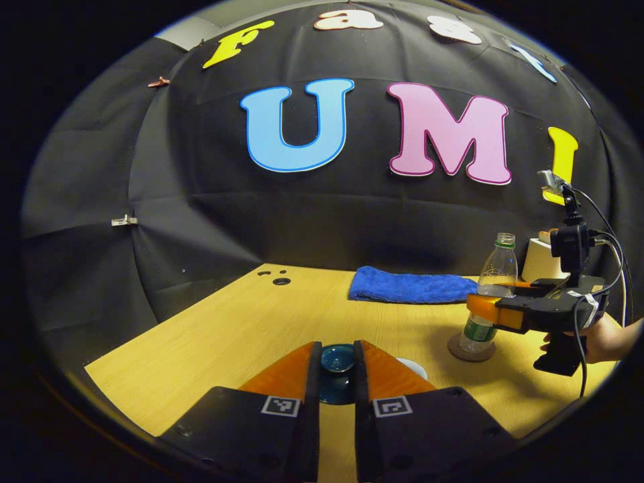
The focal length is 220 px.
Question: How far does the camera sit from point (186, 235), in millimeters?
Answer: roughly 657 mm

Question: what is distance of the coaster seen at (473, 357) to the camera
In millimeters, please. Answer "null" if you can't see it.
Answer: roughly 237 mm

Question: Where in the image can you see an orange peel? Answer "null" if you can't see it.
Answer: null

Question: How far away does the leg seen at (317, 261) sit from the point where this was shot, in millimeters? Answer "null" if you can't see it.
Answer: null

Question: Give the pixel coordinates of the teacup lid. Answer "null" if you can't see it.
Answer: (337, 359)

